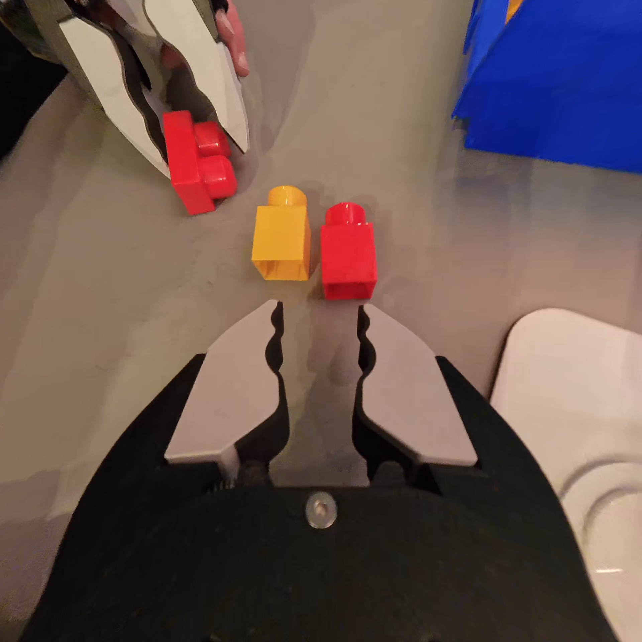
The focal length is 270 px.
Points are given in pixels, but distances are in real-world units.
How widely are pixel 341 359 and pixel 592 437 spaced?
144 millimetres

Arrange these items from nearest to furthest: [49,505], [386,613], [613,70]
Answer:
[386,613], [613,70], [49,505]

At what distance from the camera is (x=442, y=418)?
72 millimetres

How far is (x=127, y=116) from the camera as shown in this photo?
0.181 meters

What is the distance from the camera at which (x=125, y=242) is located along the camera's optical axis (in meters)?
0.206

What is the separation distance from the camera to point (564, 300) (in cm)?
17.2

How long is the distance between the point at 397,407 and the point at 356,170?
0.636ft

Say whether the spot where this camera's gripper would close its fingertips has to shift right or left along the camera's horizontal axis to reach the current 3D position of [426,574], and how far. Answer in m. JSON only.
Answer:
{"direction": "right", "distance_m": 0.016}

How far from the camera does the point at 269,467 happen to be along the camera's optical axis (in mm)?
160

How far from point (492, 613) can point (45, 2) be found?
0.307 meters

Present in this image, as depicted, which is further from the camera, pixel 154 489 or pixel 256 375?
pixel 256 375

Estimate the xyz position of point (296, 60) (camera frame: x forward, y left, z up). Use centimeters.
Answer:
(24.1, 2.2, 23.4)

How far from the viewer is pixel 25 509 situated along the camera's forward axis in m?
0.163

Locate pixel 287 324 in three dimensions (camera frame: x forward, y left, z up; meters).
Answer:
(0.182, 0.022, -0.003)

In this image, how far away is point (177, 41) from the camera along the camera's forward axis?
0.158 m

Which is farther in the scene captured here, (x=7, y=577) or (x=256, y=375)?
(x=7, y=577)

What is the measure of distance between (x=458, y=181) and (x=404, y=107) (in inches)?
3.21

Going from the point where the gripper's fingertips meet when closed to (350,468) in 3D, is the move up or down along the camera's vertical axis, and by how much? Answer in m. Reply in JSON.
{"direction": "down", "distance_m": 0.093}

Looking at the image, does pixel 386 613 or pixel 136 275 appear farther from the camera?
pixel 136 275

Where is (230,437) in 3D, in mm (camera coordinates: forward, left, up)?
(67, 22, -29)

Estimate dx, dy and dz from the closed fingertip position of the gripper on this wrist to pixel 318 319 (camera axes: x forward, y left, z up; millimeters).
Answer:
(36, 2, -6)

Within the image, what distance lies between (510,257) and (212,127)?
225 mm

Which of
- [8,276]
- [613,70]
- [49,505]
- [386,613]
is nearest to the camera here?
[386,613]

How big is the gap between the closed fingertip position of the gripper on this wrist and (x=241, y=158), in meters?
0.159

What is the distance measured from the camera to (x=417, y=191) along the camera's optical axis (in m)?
0.199

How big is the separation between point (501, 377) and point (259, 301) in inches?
6.29

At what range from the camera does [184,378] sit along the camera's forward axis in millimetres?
83
